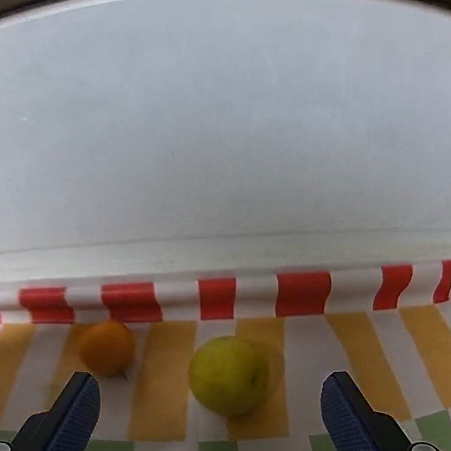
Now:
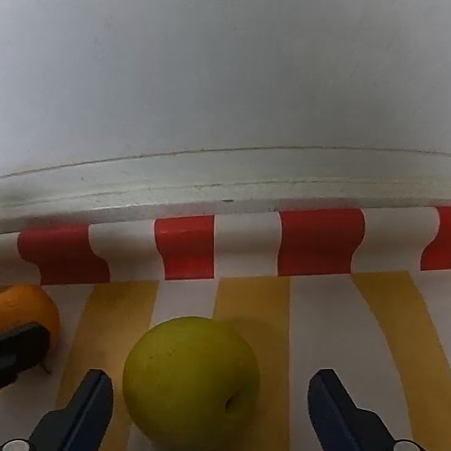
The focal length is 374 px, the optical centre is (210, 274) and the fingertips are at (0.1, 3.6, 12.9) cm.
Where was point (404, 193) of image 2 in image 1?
[360, 259]
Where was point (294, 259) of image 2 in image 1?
[286, 305]
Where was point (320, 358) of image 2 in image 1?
[306, 366]
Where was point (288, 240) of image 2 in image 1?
[282, 293]
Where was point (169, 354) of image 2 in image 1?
[218, 353]
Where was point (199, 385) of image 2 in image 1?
[237, 368]
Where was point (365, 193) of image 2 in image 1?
[333, 260]
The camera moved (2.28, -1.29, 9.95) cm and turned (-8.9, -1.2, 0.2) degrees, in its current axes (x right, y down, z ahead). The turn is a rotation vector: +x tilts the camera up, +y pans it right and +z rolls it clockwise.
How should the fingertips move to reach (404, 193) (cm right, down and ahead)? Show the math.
Match in image 1: (360, 259)
Lens distortion: too large to triangulate
Estimated depth ≈ 17.6 cm
Right of the camera ≈ 10.3 cm
Down from the camera ≈ -4.3 cm
Offset = (right, down, depth) - fingertips = (10.3, -4.3, 17.6) - (0.1, 3.6, 12.9) = (10.2, -7.9, 4.7) cm
Between the fingers? no
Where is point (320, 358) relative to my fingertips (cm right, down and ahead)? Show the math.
Match in image 1: (306, 366)
Lens distortion: small
With the camera's turn undone = (306, 366) rotated by (8.9, 1.2, -0.2) degrees = (312, 306)
Shift in y = 306 - 358 = -52 px
Pixels from centre = 306 - 274 = 32 px
Depth = (focal length × move down - pixels from centre × move ahead) / shift = (374 × (-1.29) - 32 × 9.95) / (-52) = (-482.46 - 318.4) / (-52) = -800.86 / (-52) = 15.4 cm
Right of the camera ≈ 4.8 cm
Down from the camera ≈ 3.6 cm
Offset = (right, down, depth) - fingertips = (4.8, 3.6, 15.4) - (0.1, 3.6, 12.9) = (4.7, 0.0, 2.5) cm
Between the fingers? no
